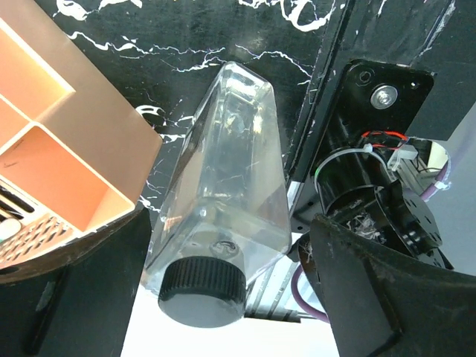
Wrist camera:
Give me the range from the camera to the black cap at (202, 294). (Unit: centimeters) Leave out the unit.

10.8

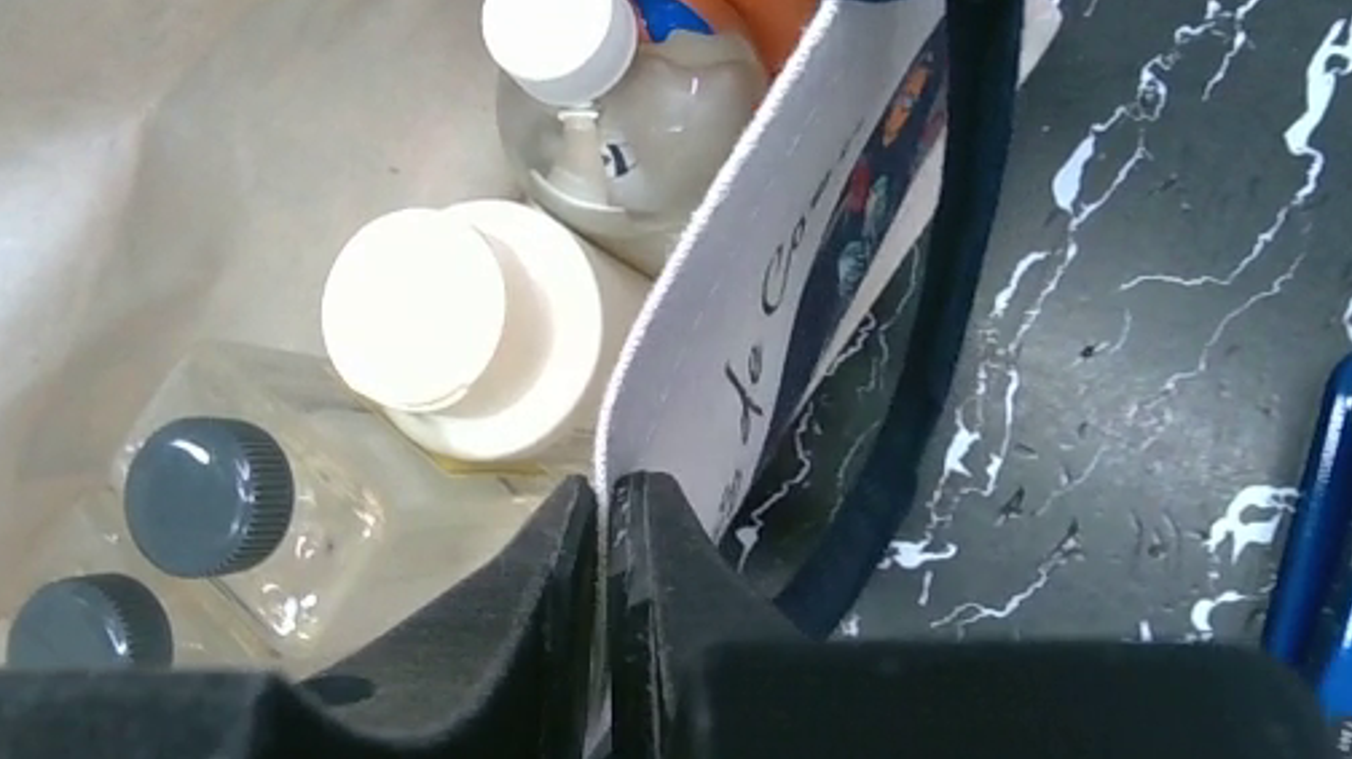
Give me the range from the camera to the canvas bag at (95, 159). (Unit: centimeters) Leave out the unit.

24.9

